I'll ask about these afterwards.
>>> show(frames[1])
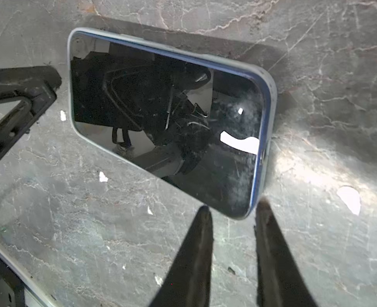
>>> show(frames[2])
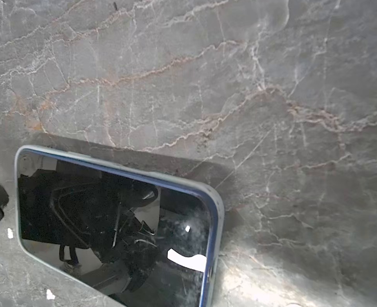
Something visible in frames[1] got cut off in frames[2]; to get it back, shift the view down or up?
Down.
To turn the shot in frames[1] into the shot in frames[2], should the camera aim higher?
Yes.
